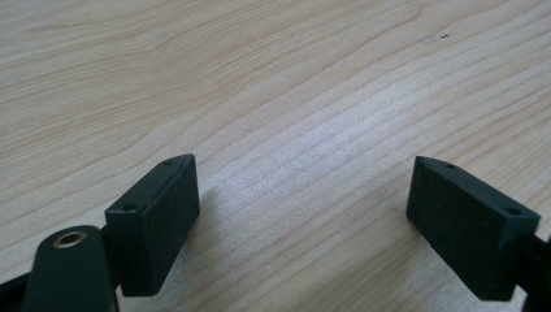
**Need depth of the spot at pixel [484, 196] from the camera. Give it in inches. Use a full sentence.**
The camera sees the spot at pixel [484, 196] at a depth of 3.0 inches.

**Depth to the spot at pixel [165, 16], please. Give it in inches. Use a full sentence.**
The spot at pixel [165, 16] has a depth from the camera of 8.1 inches.

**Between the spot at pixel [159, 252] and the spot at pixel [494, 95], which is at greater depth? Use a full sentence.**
In terms of distance to the camera, between the spot at pixel [159, 252] and the spot at pixel [494, 95] the larger belongs to the spot at pixel [494, 95].

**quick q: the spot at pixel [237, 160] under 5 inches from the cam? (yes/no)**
No.

